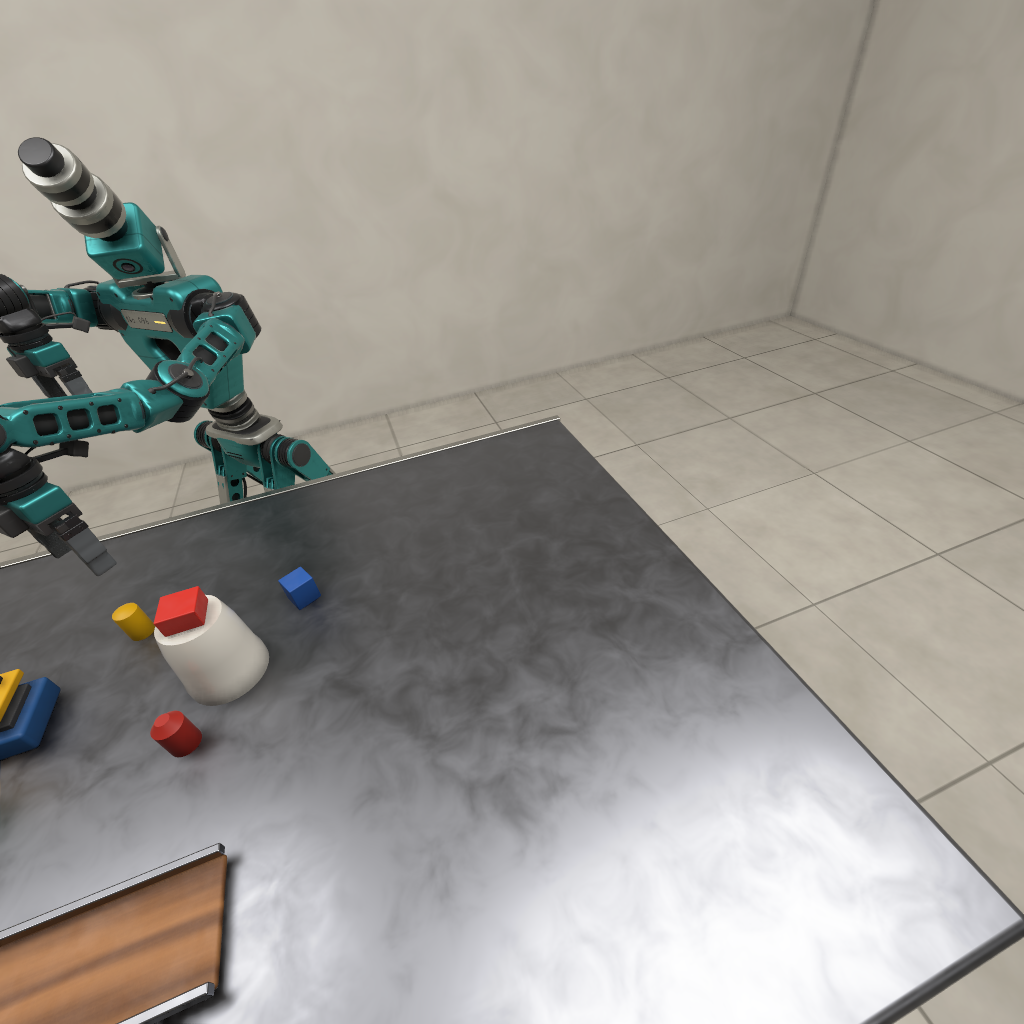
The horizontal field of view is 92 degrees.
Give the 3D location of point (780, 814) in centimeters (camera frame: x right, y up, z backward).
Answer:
(30.2, -34.0, -55.5)

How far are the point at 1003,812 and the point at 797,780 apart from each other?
3.999 feet

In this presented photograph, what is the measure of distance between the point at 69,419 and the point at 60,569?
1.589 ft

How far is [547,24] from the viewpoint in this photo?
232.9cm

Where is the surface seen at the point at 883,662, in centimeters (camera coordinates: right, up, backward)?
(119.7, -48.5, -159.0)

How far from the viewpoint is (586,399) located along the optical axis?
3.107m

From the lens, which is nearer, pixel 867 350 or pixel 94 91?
pixel 94 91

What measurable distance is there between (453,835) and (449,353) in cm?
289.1

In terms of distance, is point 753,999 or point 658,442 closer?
point 753,999

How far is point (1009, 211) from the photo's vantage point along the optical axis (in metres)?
2.487

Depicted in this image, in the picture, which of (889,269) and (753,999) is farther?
(889,269)

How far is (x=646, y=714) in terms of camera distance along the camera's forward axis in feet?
2.150

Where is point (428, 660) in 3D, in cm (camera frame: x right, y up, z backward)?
(-12.6, -22.5, -74.8)

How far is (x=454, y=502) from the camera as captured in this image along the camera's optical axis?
1039 mm

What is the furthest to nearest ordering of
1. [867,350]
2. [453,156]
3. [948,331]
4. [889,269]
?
[867,350] → [889,269] → [948,331] → [453,156]

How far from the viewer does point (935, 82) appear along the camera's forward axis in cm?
261.6

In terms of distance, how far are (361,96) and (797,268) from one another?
3.118 metres

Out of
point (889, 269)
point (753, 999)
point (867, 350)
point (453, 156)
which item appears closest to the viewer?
point (753, 999)

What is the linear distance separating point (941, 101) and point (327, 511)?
12.399ft

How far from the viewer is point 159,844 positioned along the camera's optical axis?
23.03 inches

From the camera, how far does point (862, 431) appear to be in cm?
258.6

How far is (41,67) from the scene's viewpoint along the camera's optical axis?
188.2 cm

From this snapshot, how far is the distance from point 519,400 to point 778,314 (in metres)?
2.272
